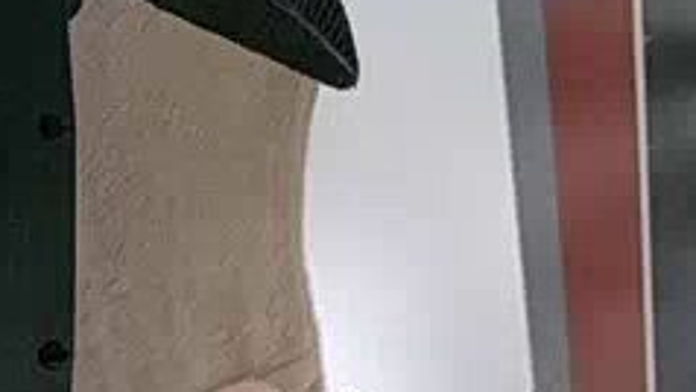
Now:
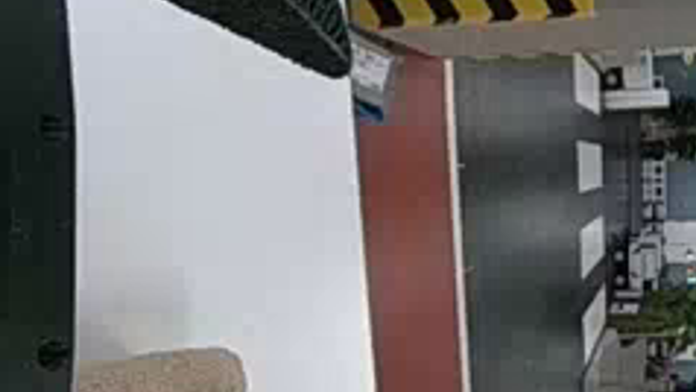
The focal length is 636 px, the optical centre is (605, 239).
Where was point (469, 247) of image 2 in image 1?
[653, 128]
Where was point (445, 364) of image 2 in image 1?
[627, 242]
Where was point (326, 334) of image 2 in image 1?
[450, 79]
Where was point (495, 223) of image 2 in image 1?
[679, 111]
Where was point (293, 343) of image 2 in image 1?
[413, 74]
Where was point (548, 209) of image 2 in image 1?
out of view
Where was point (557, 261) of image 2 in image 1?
out of view
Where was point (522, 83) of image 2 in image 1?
out of view
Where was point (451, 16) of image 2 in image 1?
out of view
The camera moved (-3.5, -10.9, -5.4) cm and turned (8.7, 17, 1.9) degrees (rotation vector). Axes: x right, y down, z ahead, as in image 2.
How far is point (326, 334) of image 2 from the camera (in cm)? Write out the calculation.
Match in image 1: (450, 79)
Lens distortion: small
With the camera's turn undone = (450, 79) rotated by (-8.7, -17, -1.9) degrees = (231, 175)
Disparity in y = 175 − 334 = -159 px
Pixels from centre = 175 − 239 = -64 px
Depth = (focal length × move down − pixels from centre × move ahead) / disparity = (636 × (-10.9) − (-64) × (-5.4)) / (-159) = (-6932.4 − 345.6) / (-159) = -7278 / (-159) = 45.8 cm
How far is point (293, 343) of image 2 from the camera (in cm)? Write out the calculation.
Match in image 1: (413, 74)
Lens distortion: small
With the camera's turn undone = (413, 74) rotated by (-8.7, -17, -1.9) degrees = (184, 168)
Disparity in y = 168 − 343 = -175 px
Pixels from centre = 168 − 239 = -71 px
Depth = (focal length × move down − pixels from centre × move ahead) / disparity = (636 × (-10.9) − (-71) × (-5.4)) / (-175) = (-6932.4 − 383.4) / (-175) = -7315.8 / (-175) = 41.8 cm
